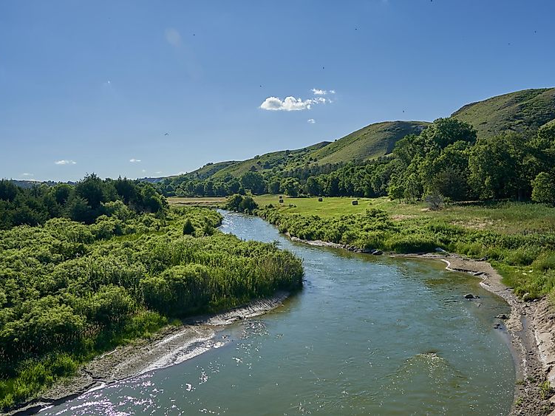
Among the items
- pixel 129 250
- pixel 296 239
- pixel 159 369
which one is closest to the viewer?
pixel 159 369

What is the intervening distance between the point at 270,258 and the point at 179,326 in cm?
1084

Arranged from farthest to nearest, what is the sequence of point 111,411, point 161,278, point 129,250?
point 129,250 → point 161,278 → point 111,411

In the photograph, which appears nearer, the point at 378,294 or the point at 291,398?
the point at 291,398

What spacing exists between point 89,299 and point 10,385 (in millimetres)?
6984

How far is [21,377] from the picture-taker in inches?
732

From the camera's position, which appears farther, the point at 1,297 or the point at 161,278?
the point at 161,278

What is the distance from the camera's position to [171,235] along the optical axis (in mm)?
51819

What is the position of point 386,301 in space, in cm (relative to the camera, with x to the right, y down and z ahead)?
(791, 679, 3056)

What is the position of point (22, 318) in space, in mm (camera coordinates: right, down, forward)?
(-12730, 5506, 21344)

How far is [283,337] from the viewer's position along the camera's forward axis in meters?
24.7

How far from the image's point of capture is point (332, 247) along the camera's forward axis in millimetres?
54884

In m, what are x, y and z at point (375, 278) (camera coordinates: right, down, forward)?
(8.78, 6.28, 37.77)

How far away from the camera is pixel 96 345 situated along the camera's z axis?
873 inches

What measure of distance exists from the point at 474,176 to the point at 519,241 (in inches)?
1173

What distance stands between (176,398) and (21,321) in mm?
8926

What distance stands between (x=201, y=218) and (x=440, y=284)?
158ft

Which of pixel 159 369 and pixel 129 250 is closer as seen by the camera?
pixel 159 369

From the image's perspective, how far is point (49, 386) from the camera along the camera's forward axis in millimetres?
18794

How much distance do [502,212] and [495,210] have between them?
293 cm

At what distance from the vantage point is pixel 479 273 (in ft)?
122

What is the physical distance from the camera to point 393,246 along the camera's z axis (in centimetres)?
4906

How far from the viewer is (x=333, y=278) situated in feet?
125
